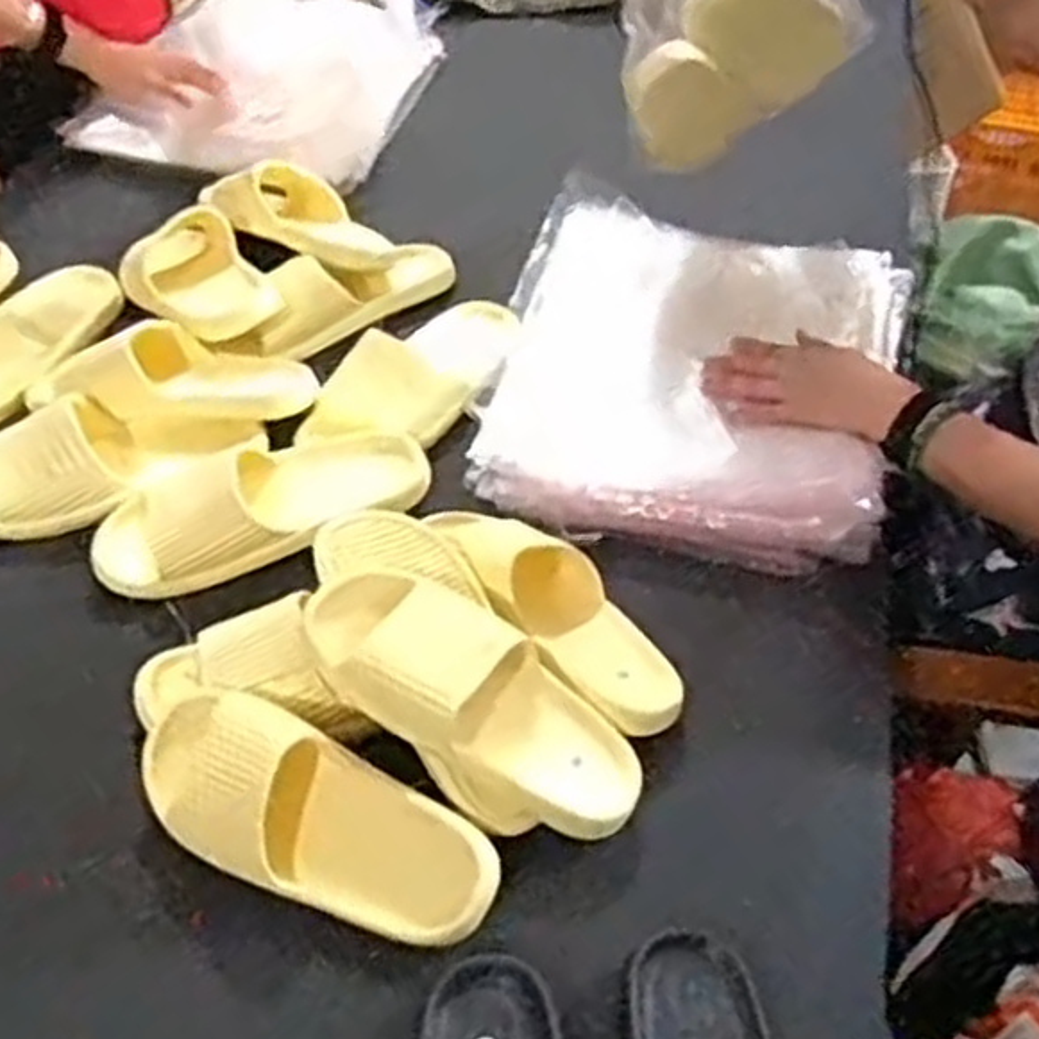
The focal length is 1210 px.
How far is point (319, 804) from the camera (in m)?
0.75
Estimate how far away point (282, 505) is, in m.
0.93
